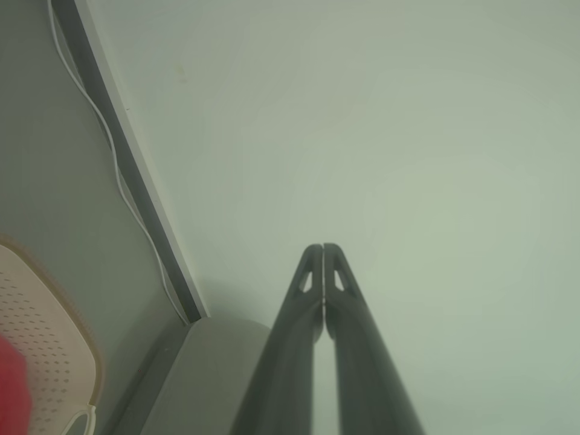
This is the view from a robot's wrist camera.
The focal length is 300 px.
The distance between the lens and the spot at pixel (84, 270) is 622 mm.
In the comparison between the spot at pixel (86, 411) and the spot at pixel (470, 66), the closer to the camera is the spot at pixel (86, 411).
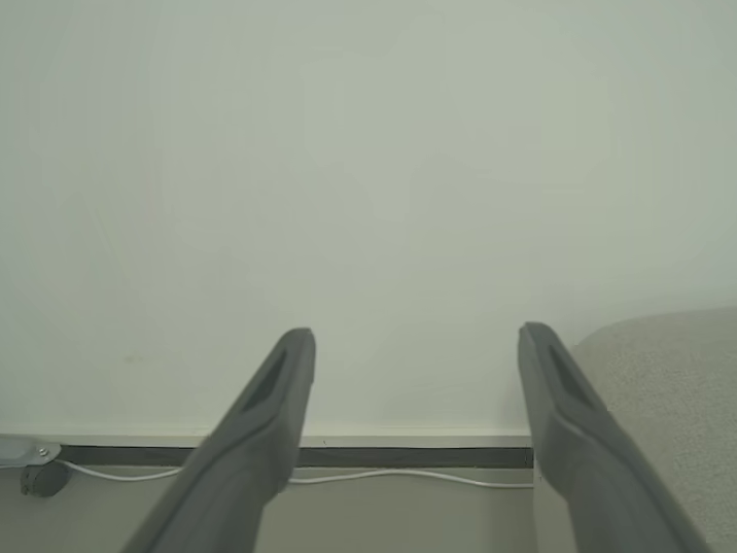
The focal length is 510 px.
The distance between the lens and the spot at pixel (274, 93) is 558 mm.
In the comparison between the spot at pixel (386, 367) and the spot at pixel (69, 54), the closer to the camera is the spot at pixel (69, 54).
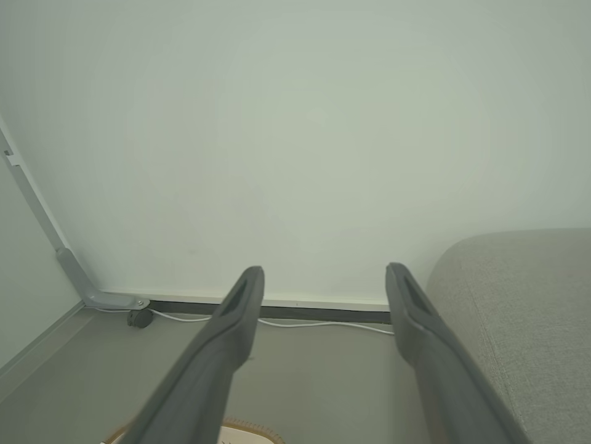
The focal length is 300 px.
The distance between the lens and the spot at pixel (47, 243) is 851 mm.
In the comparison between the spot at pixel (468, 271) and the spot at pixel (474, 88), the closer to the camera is the spot at pixel (468, 271).
